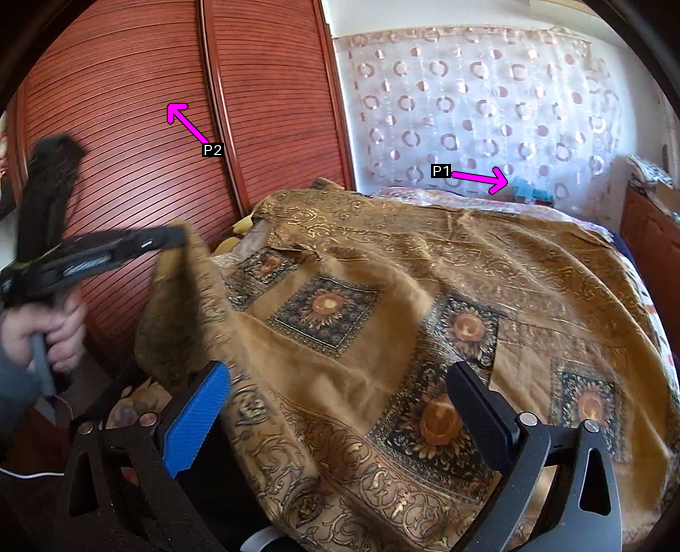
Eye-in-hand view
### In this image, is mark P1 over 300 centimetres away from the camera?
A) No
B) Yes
A

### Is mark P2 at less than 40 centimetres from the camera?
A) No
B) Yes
A

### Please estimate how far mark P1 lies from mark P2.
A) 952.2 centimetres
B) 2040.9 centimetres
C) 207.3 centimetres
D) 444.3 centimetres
C

